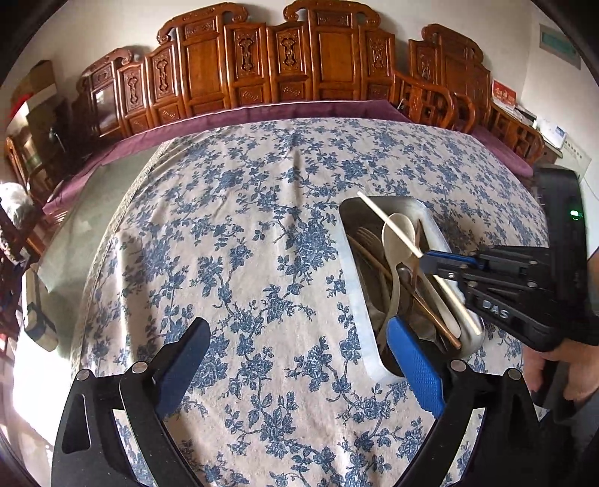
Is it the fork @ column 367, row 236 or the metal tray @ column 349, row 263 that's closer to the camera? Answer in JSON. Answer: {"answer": "metal tray"}
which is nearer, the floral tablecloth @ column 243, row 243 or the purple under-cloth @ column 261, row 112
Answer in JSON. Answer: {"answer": "floral tablecloth"}
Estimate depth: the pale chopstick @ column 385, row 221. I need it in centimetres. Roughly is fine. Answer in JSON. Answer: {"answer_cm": 25}
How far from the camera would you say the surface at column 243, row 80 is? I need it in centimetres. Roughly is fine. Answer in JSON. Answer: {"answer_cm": 93}
